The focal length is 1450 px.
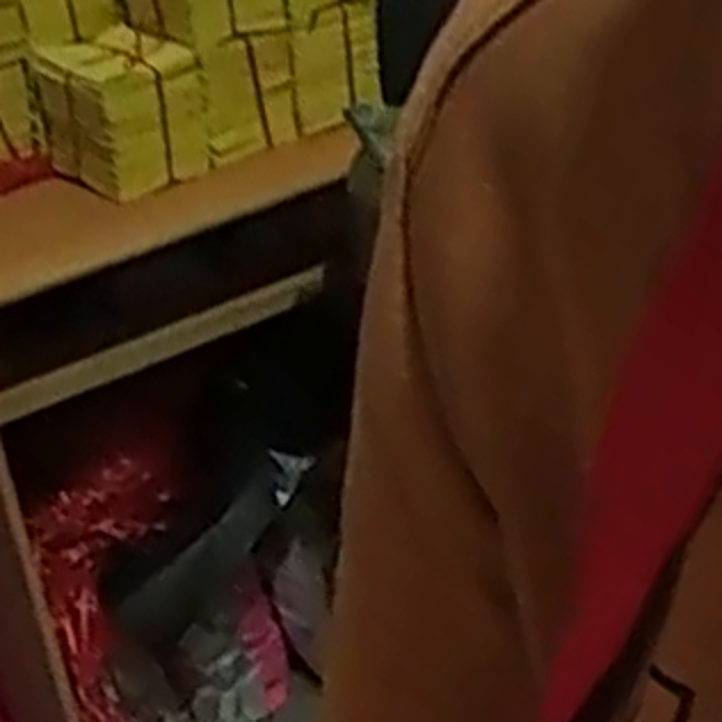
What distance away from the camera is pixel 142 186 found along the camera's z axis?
67.55 inches

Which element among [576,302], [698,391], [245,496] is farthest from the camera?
[245,496]

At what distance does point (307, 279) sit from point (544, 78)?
1.676m

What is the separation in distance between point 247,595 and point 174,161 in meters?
0.642

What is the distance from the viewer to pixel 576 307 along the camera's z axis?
0.223m

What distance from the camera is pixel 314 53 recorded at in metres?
1.808

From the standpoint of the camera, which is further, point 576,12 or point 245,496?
point 245,496

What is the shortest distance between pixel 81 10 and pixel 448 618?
5.159 ft

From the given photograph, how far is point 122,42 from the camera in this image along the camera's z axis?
5.736 ft

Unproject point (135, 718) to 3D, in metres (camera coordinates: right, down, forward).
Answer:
(-0.306, 0.485, 1.942)

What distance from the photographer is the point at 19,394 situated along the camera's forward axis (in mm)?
1545

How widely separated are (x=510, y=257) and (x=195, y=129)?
1539 millimetres

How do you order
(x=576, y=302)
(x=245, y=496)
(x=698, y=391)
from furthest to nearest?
1. (x=245, y=496)
2. (x=576, y=302)
3. (x=698, y=391)

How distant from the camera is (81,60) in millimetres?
1803

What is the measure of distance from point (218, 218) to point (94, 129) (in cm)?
21.9

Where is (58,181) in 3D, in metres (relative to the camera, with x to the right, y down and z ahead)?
(-0.377, -0.221, 1.842)

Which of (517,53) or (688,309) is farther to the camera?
(517,53)

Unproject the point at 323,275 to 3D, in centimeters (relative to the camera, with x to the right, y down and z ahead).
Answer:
(-4.9, -11.0, 191.1)

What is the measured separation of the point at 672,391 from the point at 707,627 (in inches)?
1.31

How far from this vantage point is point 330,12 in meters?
1.814

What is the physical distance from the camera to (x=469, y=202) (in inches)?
9.33

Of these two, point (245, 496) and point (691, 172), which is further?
point (245, 496)

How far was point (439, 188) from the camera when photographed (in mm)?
245
